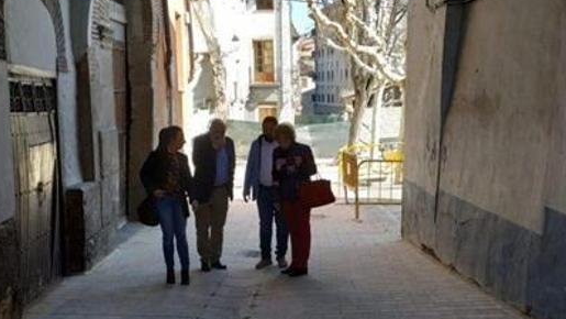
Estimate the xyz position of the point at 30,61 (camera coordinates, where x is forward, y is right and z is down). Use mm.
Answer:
(6926, -2186, -852)

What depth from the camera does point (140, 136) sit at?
12.3 meters

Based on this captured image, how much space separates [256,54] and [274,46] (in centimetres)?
99

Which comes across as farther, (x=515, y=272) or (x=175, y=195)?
(x=175, y=195)

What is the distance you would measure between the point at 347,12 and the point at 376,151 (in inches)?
162

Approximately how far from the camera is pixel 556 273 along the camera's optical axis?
5.61 meters

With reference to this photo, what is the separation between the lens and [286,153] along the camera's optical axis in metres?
8.21

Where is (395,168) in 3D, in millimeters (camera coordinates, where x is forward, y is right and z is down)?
(19750, 2704, 230)

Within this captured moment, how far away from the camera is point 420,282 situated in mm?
7981

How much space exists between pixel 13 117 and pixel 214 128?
7.51 feet

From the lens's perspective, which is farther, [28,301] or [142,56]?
[142,56]

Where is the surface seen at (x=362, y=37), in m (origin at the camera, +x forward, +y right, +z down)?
(24.11, 2.32, -3.57)

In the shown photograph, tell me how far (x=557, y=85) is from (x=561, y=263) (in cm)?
125

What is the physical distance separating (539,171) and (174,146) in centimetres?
343

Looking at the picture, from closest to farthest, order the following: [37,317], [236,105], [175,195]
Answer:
1. [37,317]
2. [175,195]
3. [236,105]

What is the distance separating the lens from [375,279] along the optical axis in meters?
8.10

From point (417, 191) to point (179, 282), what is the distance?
3.92 meters

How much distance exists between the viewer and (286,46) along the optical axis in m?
42.7

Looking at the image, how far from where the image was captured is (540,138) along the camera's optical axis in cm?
616

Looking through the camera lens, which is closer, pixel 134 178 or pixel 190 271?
pixel 190 271

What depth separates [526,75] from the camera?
6.54 m

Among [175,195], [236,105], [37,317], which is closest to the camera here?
[37,317]

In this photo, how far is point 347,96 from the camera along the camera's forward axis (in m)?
35.1
